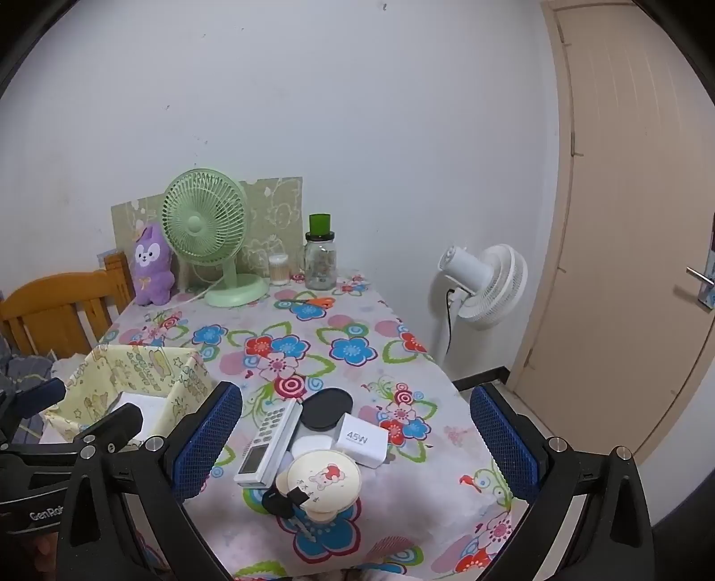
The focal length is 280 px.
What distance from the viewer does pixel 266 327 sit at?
20.63 inches

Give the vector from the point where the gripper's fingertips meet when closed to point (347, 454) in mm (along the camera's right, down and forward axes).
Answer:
(-9, 117, 127)

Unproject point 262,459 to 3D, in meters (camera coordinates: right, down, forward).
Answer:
(-0.092, 0.153, 0.233)

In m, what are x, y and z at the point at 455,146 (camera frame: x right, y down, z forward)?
(0.322, -0.511, 0.731)

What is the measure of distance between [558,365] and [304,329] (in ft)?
3.81

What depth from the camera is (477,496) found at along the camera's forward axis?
22.2cm

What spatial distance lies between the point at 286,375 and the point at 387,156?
0.65 metres

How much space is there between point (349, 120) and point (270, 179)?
274mm

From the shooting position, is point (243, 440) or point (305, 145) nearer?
point (243, 440)

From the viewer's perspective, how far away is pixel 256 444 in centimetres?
26.5

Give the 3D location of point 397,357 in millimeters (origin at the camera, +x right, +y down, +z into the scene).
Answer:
(71, 86, 452)

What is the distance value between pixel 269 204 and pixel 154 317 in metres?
0.42

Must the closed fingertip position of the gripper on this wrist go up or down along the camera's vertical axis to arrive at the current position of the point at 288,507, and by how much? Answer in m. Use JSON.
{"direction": "down", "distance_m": 0.163}

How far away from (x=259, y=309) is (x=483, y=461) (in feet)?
1.71

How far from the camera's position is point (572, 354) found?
0.92 m

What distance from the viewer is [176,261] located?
66.7 cm

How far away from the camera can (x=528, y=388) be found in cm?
117.8

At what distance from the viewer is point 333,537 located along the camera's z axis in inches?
7.47

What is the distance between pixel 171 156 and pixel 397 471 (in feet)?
2.77

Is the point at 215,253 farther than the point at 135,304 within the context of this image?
No

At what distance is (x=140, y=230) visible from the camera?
57.1 centimetres

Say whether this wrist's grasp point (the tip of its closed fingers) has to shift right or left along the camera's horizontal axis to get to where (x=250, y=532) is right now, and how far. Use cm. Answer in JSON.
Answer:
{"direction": "left", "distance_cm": 10.2}

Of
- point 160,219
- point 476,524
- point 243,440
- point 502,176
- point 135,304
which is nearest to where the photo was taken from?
point 476,524

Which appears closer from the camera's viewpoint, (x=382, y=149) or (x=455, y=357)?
(x=382, y=149)

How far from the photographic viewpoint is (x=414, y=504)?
0.22 metres

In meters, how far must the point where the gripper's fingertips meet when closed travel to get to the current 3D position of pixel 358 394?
0.26

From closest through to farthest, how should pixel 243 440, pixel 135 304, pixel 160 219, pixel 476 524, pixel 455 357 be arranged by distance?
1. pixel 476 524
2. pixel 243 440
3. pixel 160 219
4. pixel 135 304
5. pixel 455 357
